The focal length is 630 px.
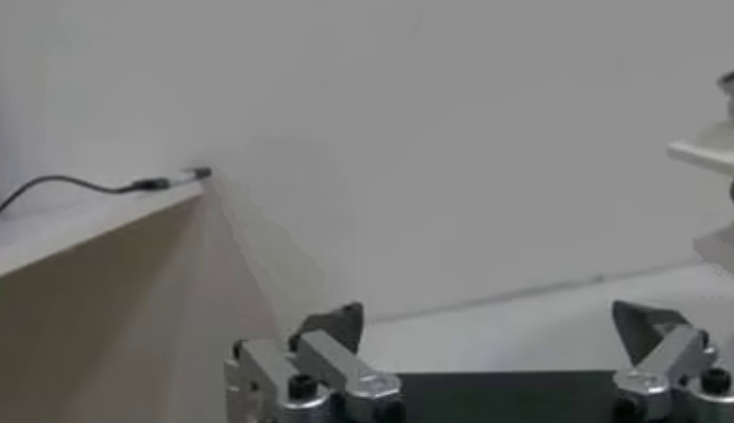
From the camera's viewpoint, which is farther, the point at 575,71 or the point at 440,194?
the point at 440,194

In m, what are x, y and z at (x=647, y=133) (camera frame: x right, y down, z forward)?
(0.298, -0.082, 0.625)

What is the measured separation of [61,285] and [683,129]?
2.450 feet

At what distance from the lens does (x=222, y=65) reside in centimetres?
70.8

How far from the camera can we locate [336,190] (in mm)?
714

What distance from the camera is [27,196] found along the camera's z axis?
789 millimetres

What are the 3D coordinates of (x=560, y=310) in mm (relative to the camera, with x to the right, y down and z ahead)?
(198, 101, 625)

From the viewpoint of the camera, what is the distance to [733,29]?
58.1 centimetres

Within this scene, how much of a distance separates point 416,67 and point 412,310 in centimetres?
27.6

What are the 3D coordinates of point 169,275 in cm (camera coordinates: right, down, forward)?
(-22.9, 7.4, 78.3)

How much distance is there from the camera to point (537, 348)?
56.2 centimetres

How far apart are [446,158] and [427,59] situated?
0.356 ft

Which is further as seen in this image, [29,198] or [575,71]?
[29,198]

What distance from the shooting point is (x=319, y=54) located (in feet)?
2.24

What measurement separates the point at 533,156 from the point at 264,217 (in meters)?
0.31

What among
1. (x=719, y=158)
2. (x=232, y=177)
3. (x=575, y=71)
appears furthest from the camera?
(x=232, y=177)

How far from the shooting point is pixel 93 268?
0.80 metres

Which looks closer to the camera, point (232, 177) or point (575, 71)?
point (575, 71)

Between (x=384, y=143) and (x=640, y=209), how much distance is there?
0.951 ft

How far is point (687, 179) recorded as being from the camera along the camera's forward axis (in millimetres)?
627

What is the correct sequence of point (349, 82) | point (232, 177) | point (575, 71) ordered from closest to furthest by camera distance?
1. point (575, 71)
2. point (349, 82)
3. point (232, 177)

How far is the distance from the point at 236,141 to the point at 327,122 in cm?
10.8

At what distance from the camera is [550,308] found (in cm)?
63.6
